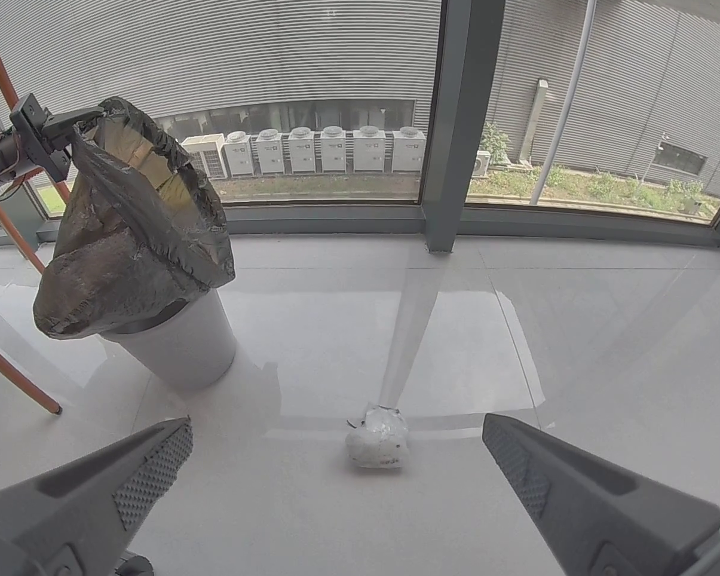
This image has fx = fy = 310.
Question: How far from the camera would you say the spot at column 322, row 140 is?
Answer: Roughly 56.5 cm.

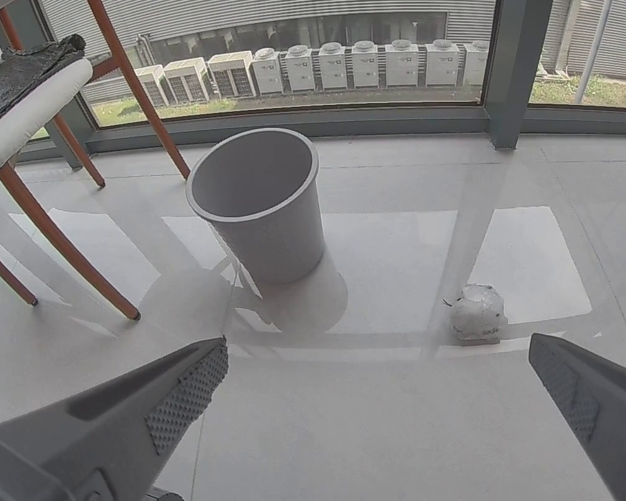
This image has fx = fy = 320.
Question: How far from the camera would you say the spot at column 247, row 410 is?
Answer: Roughly 37.5 cm.

